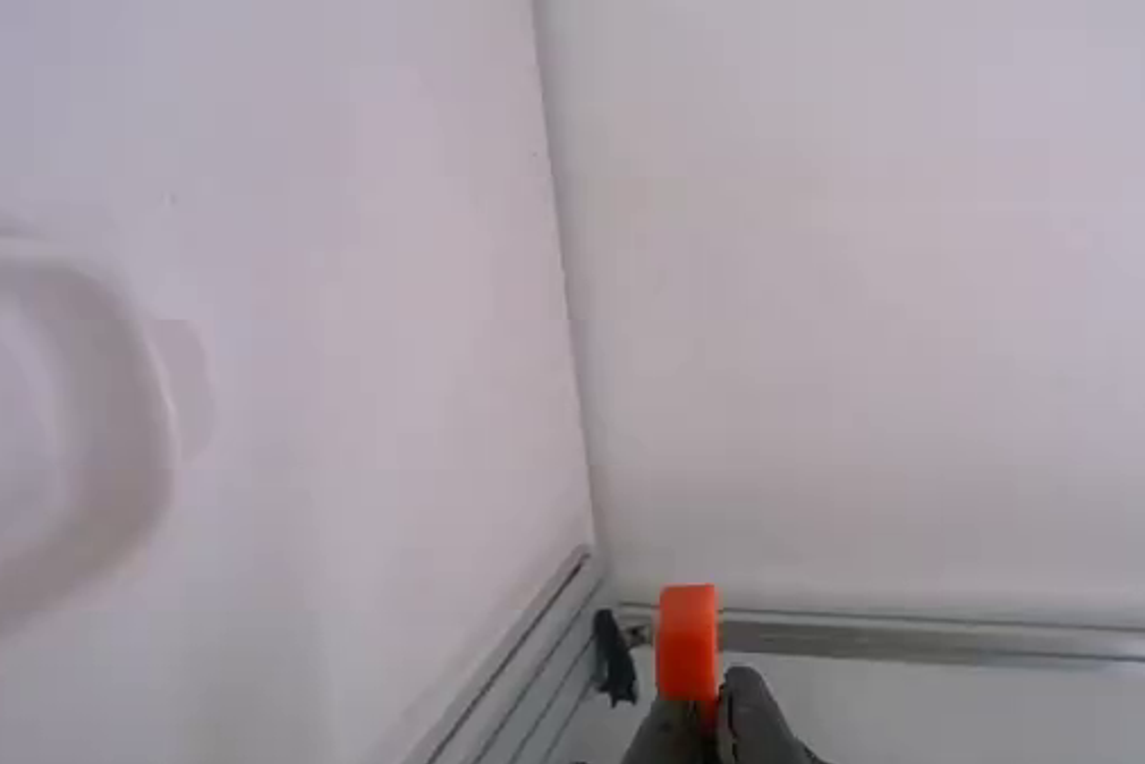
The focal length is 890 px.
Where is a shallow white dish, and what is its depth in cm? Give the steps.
Location: (69, 454)
Edges: (69, 259), (69, 590)
Span in the image = 590 - 259 = 331 px
True span ≈ 13.3 cm
Depth = focal length × true span / span in the image = 890 × 13.3 / 331 = 35.8 cm
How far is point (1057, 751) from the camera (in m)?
0.957
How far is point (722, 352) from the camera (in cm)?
93.2
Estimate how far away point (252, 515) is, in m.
0.489
